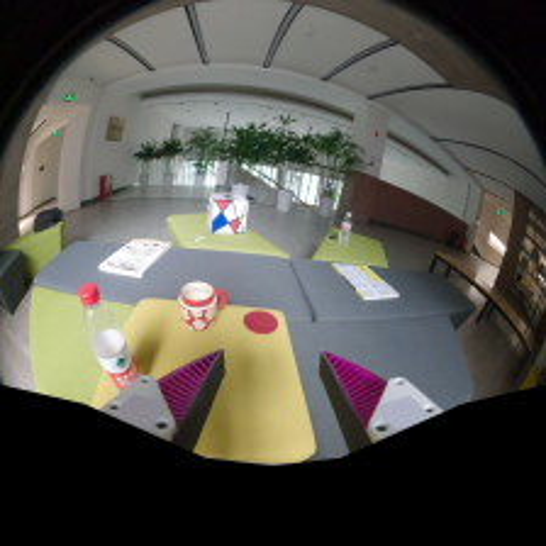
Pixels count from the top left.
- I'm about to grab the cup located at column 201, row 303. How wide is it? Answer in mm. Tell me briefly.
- Around 96 mm, I'd say.
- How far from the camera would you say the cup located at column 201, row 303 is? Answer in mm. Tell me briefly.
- About 444 mm.
